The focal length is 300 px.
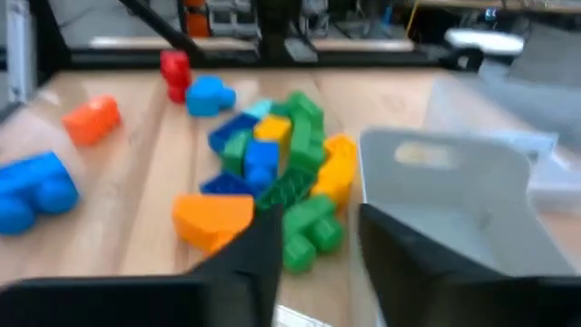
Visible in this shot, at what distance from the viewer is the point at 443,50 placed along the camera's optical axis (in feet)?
2.073

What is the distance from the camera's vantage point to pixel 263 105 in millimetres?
389

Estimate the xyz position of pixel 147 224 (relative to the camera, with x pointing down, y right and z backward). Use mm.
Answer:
(51, -124, -250)

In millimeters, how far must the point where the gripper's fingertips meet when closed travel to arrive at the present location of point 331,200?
153

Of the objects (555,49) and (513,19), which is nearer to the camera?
(513,19)

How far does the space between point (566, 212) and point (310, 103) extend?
29.5 centimetres

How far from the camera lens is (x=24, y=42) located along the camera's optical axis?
403mm

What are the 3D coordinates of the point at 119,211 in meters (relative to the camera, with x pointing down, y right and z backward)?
(0.041, -0.153, -0.259)

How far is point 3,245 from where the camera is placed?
225 mm

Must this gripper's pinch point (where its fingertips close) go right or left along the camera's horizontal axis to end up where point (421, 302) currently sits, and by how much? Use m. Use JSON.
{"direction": "right", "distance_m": 0.017}

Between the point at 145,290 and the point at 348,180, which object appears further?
the point at 348,180

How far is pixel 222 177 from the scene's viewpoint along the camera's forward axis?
273 millimetres

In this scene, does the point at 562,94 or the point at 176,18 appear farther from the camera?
the point at 176,18

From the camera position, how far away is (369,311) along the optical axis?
20.5cm

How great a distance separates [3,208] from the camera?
0.726 ft

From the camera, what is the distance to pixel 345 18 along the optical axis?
3354 millimetres

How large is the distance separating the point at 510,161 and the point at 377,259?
229 mm

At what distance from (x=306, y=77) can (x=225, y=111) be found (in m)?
0.180

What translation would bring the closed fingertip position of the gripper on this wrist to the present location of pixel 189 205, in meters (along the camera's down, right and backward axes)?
(0.013, -0.091, -0.121)

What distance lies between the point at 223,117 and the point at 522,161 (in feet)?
1.076

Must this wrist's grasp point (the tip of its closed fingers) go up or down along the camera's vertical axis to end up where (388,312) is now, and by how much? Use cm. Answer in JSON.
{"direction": "down", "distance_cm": 2.1}

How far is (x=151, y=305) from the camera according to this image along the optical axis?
0.036 metres

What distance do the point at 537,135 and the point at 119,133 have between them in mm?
462

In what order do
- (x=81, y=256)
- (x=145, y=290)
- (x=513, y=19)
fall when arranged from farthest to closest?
(x=513, y=19), (x=81, y=256), (x=145, y=290)

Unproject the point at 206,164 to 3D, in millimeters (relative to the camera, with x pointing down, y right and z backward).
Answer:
(0, -93, -318)

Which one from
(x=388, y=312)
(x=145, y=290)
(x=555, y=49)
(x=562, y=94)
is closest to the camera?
(x=145, y=290)

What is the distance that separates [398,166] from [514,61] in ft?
6.664
